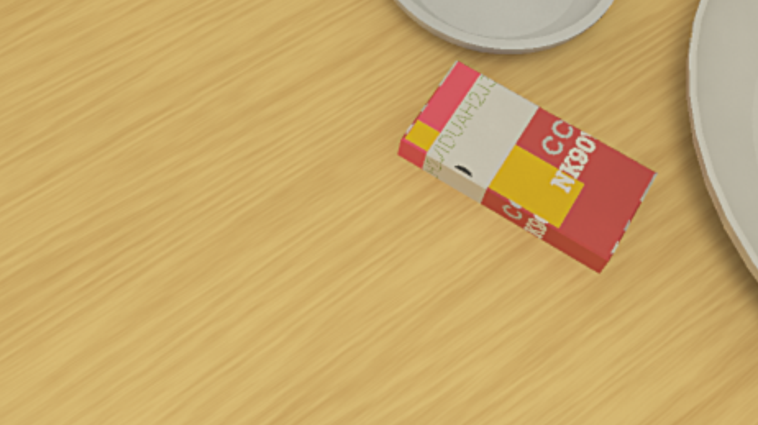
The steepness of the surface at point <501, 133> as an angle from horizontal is 0°.
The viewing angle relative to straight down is 25°.
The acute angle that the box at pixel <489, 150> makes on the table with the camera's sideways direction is 32°.
